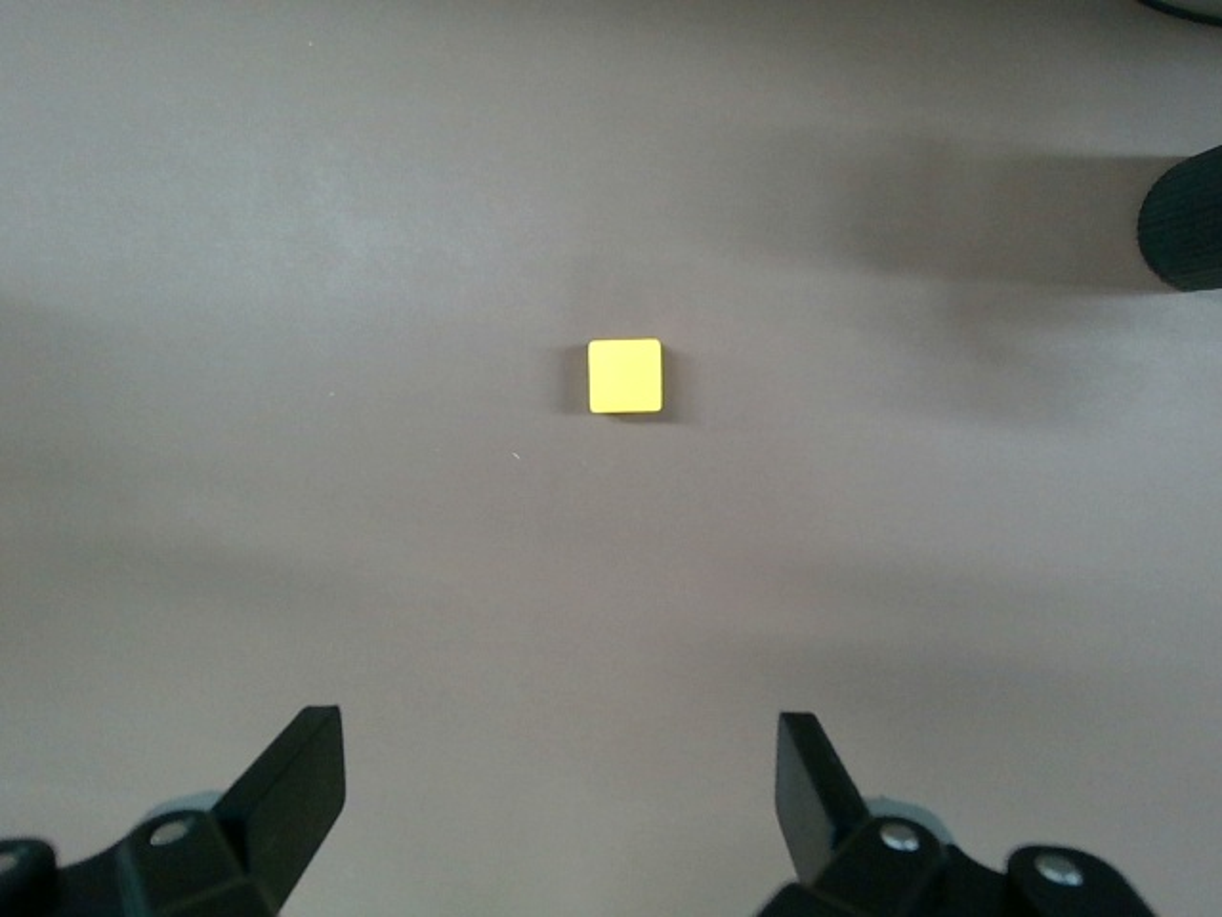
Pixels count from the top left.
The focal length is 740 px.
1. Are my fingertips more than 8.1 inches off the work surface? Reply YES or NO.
YES
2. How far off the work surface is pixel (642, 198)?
Its height is 0.0 inches.
